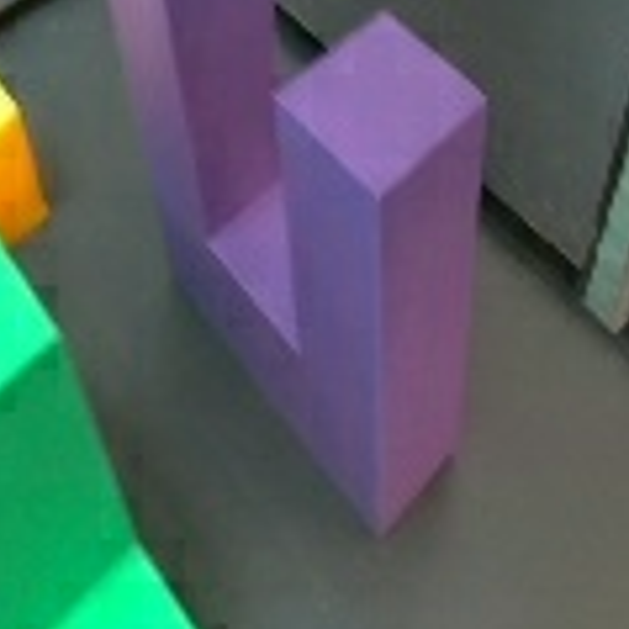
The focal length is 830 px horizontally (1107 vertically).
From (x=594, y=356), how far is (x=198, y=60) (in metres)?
0.14

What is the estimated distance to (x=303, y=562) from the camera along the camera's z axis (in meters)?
0.23

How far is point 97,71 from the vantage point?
1.072 ft

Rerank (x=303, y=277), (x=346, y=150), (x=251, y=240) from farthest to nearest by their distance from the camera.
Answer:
1. (x=251, y=240)
2. (x=303, y=277)
3. (x=346, y=150)

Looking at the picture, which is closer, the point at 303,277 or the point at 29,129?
the point at 303,277

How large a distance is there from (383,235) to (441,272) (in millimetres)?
28

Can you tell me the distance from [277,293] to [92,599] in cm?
7.6

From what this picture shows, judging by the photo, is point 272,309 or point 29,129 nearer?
point 272,309

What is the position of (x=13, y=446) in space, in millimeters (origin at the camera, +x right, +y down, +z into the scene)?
(-49, 16, 142)

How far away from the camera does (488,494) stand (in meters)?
0.23

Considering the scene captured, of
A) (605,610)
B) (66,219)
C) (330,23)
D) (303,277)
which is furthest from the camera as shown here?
(330,23)

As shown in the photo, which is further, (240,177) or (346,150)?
(240,177)

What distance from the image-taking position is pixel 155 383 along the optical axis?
25.5 centimetres

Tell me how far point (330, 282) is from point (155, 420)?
9.0 cm

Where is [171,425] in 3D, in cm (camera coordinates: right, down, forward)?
(-4.1, 2.4, 24.8)

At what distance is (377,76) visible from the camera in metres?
0.16

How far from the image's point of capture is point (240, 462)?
0.24 m

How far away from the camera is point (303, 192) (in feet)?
0.56

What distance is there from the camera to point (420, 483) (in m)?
0.23

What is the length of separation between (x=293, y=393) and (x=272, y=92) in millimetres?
62

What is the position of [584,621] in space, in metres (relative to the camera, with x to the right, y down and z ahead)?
(0.070, 0.059, 0.212)

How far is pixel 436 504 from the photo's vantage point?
23.0 centimetres
